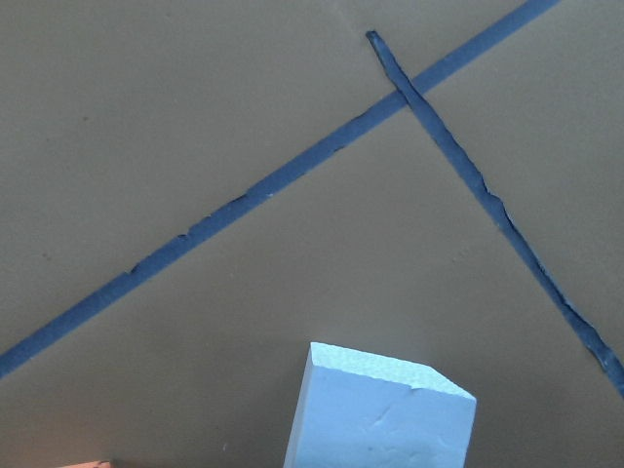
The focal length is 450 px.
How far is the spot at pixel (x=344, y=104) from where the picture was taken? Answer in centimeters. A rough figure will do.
About 23 centimeters
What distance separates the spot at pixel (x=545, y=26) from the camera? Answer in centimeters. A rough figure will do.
About 23 centimeters
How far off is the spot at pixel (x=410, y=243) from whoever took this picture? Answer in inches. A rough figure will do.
About 9 inches
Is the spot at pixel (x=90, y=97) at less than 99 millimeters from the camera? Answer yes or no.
No
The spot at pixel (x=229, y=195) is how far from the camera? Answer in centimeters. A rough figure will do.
About 22 centimeters
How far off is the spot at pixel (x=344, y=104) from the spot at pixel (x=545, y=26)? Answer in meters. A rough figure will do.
About 0.11 meters
